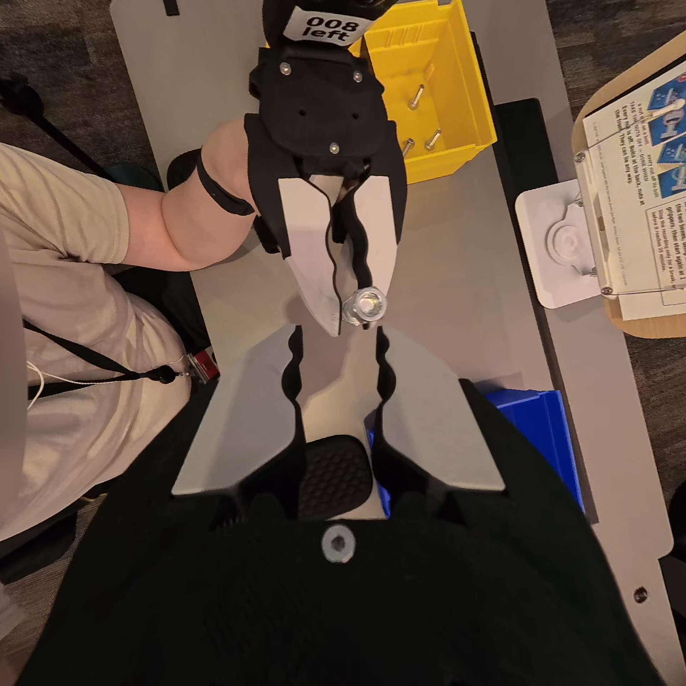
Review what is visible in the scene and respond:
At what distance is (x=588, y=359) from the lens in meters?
0.564

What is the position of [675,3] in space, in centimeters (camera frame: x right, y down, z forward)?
(168.3, -172.1, 145.9)

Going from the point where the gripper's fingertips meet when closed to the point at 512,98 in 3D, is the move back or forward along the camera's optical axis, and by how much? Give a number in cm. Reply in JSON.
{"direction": "forward", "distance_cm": 39.3}

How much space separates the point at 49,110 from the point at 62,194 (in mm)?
1311

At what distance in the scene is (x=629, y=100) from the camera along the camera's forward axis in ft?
1.171

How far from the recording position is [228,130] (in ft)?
0.688

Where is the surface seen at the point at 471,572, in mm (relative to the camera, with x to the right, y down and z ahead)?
(21, 37, 47)

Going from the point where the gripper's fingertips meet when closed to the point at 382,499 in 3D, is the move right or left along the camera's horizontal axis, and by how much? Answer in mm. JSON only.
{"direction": "right", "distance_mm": 65}

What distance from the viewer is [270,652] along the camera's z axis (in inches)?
1.54

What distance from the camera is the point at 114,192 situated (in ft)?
1.110

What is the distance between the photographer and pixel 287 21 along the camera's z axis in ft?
0.424

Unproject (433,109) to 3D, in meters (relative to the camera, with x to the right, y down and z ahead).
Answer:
(0.161, -0.418, 0.514)

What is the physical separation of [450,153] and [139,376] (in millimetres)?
556

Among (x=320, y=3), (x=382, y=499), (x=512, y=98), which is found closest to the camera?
(x=320, y=3)

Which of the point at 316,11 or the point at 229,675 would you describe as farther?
the point at 316,11

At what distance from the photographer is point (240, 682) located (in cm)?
3.7

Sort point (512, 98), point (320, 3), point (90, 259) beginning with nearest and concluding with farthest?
point (320, 3), point (90, 259), point (512, 98)

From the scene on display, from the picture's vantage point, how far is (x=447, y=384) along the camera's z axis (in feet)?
0.304

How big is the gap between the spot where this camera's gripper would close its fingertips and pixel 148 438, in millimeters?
482

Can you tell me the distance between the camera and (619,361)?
574 mm

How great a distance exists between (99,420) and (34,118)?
0.868 metres

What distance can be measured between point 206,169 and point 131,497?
0.885 feet

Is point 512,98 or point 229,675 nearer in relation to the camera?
point 229,675

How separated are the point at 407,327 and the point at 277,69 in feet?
1.353

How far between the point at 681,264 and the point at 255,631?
55.0 cm

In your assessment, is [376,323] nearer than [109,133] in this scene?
Yes

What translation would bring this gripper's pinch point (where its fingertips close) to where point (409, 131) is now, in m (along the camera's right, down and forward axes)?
(0.119, -0.367, 0.363)
